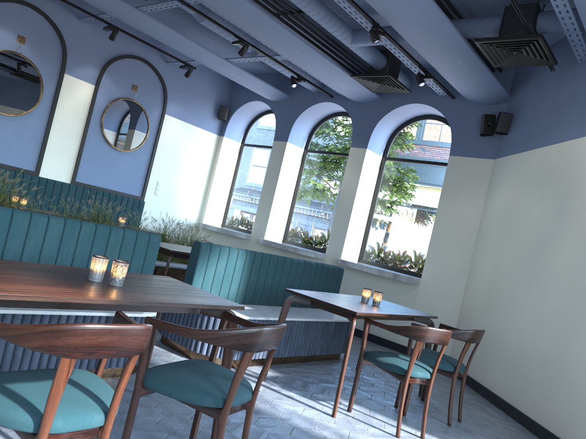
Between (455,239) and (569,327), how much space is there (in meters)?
2.34

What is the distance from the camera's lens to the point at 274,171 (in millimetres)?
8628

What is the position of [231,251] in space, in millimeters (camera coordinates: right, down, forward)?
(-542, 280, 4475)

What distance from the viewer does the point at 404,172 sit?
7.66 meters

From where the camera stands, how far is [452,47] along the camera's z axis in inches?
202

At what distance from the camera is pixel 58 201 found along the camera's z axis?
7468 millimetres

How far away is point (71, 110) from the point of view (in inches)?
294

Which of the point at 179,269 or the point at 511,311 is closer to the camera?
the point at 511,311

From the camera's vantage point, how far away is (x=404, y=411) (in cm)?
399

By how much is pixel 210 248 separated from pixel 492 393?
3.21 meters

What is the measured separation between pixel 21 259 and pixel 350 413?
2.49 metres

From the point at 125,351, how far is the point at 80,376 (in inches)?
16.5

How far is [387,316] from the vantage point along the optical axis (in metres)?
4.31

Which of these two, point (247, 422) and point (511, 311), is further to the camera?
point (511, 311)

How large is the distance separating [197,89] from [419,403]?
6.72 m

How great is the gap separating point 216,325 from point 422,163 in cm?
456

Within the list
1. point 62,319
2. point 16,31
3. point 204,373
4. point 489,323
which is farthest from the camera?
point 16,31

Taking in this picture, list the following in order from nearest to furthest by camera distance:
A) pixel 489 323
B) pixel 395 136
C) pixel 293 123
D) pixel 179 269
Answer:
1. pixel 489 323
2. pixel 179 269
3. pixel 395 136
4. pixel 293 123

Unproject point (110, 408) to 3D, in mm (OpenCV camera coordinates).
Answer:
(-618, 639, 1715)

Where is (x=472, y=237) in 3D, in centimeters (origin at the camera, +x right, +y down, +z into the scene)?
(224, 23, 635)

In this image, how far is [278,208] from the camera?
28.5 ft

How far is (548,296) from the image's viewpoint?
4.62 meters

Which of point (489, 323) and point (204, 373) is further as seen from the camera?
point (489, 323)
